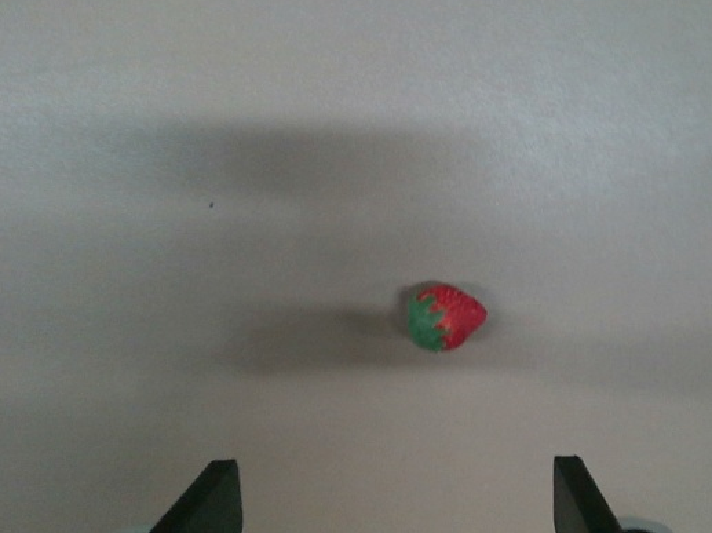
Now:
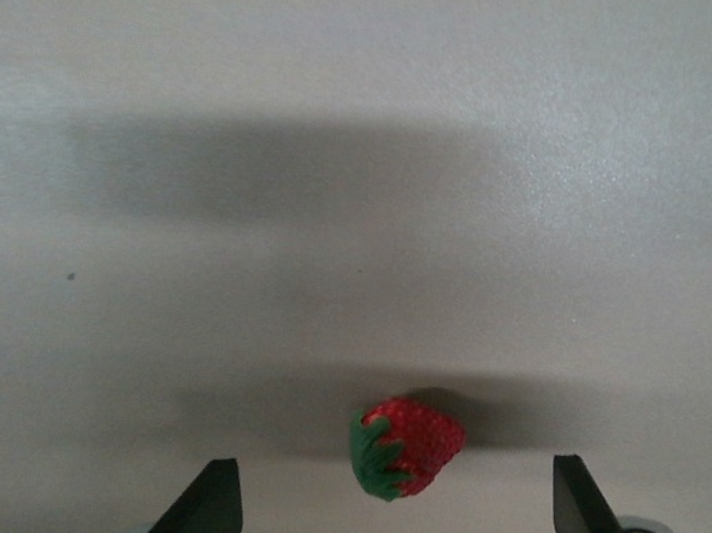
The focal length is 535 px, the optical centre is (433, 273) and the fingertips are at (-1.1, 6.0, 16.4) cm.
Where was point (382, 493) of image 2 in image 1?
[431, 345]
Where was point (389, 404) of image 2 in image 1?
[434, 290]
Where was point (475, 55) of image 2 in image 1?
[466, 60]
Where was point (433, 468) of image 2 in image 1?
[466, 330]
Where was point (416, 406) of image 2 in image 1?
[453, 289]
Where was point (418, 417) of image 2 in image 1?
[456, 296]
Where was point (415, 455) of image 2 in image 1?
[454, 320]
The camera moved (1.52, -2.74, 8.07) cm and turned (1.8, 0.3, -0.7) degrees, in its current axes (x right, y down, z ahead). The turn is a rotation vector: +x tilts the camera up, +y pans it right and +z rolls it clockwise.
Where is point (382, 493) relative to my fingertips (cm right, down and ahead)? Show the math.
In image 1: (431, 345)
Lens distortion: small
With the camera's turn undone = (431, 345) rotated by (-1.8, -0.3, 0.7) degrees = (427, 362)
Parallax in y = 362 − 493 = -131 px
Pixels from centre = 362 − 273 = 89 px
Depth = (focal length × move down − pixels from centre × move ahead) / parallax = (535 × (-2.74) − 89 × 8.07) / (-131) = (-1465.9 − 718.23) / (-131) = -2184.13 / (-131) = 16.7 cm
Right of the camera = (x − centre x) × depth / focal length = (382 − 433) × 16.7 / 535 = -1.6 cm
Down from the camera = (y − centre y) × depth / focal length = (493 − 273) × 16.7 / 535 = 6.9 cm
Offset = (right, down, depth) − fingertips = (-1.6, 6.9, 16.7) − (-1.1, 6.0, 16.4) = (-0.5, 0.9, 0.3) cm
Between the fingers? yes
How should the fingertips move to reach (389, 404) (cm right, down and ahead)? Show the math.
In image 1: (434, 290)
Lens distortion: small
With the camera's turn undone = (434, 290) rotated by (-1.8, -0.3, 0.7) degrees = (431, 307)
Parallax in y = 307 − 404 = -97 px
Pixels from centre = 307 − 273 = 34 px
Depth = (focal length × move down − pixels from centre × move ahead) / parallax = (535 × (-2.74) − 34 × 8.07) / (-97) = (-1465.9 − 274.38) / (-97) = -1740.28 / (-97) = 17.9 cm
Right of the camera = (x − centre x) × depth / focal length = (389 − 433) × 17.9 / 535 = -1.5 cm
Down from the camera = (y − centre y) × depth / focal length = (404 − 273) × 17.9 / 535 = 4.4 cm
Offset = (right, down, depth) − fingertips = (-1.5, 4.4, 17.9) − (-1.1, 6.0, 16.4) = (-0.4, -1.6, 1.5) cm
Between the fingers? no
